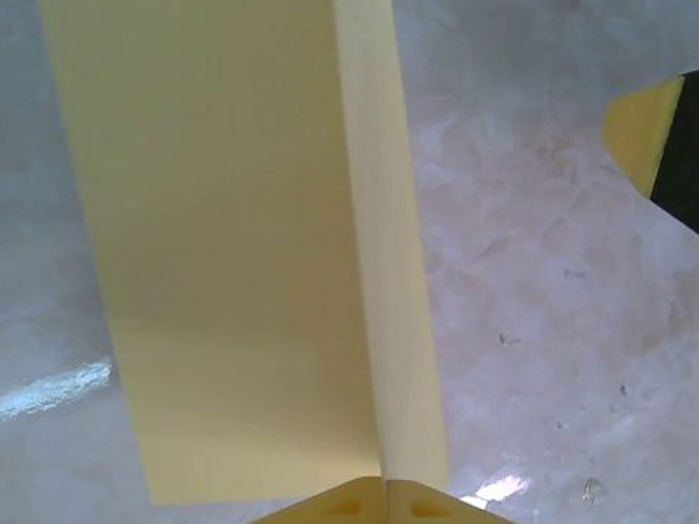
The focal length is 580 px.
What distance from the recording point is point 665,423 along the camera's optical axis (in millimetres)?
311

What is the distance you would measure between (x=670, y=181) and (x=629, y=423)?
0.649 ft

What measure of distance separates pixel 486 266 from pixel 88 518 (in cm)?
20.4

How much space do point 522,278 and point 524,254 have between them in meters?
0.012

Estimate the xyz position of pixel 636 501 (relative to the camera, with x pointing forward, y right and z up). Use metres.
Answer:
(0.299, 0.157, -0.131)

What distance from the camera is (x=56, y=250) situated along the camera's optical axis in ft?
0.745

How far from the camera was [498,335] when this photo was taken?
28.3 centimetres

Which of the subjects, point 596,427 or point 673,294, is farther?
point 673,294

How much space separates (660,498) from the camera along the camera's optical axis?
0.998 ft

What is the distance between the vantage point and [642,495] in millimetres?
301

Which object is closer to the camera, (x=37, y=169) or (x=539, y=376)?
(x=37, y=169)

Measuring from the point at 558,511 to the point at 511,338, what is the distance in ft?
0.308

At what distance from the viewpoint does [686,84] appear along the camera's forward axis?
0.146 meters

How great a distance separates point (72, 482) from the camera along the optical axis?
0.722 ft

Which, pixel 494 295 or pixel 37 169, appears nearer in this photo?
pixel 37 169

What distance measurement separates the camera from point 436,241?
0.278 meters

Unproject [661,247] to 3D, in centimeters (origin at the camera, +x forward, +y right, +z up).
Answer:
(32.2, 18.0, 0.9)
